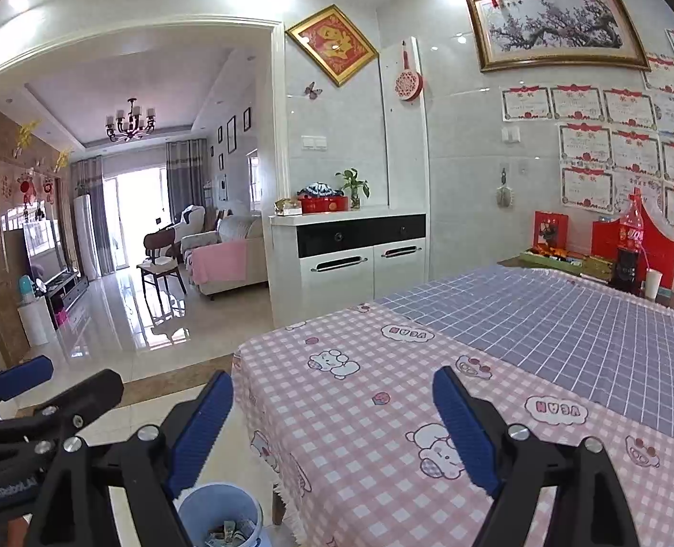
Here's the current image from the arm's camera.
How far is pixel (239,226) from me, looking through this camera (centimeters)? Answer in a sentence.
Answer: From the lens, pixel (239,226) is about 328.5cm away.
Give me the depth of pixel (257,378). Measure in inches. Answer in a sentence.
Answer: Seen from the camera, pixel (257,378) lies at a depth of 15.2in.
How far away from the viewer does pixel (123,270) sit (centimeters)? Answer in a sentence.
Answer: Pixel (123,270) is at a depth of 442.5cm.
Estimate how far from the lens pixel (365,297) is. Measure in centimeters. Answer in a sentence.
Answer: Relative to the camera, pixel (365,297) sits at a depth of 153.3cm.
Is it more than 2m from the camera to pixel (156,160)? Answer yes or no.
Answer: yes
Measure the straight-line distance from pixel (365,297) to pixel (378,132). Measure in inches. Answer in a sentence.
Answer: The 3D distance between pixel (365,297) and pixel (378,132) comes to 43.1in.
